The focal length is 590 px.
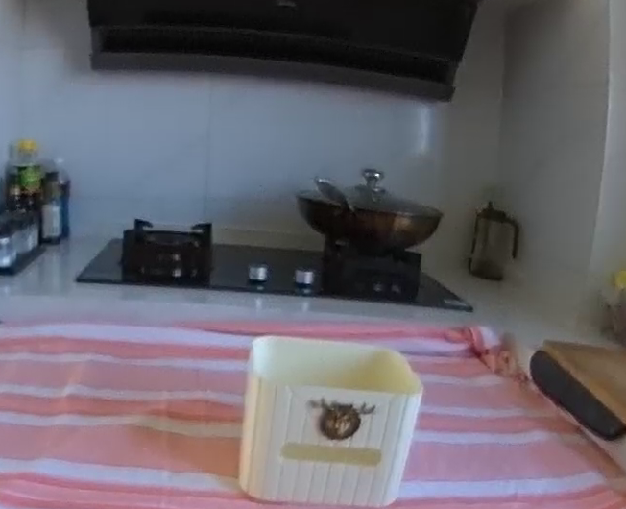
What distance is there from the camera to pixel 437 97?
4.831 feet

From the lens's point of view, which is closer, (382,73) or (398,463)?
(398,463)

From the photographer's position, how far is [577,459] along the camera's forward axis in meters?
0.676

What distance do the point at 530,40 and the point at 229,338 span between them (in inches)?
43.55

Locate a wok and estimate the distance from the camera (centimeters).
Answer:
[369, 212], 114.6 centimeters

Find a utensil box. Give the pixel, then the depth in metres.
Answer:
[330, 421], 0.515 metres

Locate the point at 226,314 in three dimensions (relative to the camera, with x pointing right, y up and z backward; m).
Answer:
(-0.139, -0.096, -0.943)

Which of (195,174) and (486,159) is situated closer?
(195,174)

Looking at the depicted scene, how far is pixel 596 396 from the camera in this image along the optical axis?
0.750 m

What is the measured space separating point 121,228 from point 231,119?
397mm

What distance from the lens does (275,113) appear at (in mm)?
1489

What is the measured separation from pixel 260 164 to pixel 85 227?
47.6 centimetres

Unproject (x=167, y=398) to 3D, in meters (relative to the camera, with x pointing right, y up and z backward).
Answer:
(-0.181, -0.179, -0.711)

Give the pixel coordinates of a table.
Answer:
[21, 467]

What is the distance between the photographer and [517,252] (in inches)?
57.19

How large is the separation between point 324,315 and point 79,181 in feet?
2.633

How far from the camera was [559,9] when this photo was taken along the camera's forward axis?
1255mm

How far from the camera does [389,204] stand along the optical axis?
3.943 feet

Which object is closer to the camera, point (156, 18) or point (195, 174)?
point (156, 18)

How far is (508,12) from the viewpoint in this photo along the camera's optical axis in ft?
4.907

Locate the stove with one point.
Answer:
(271, 270)
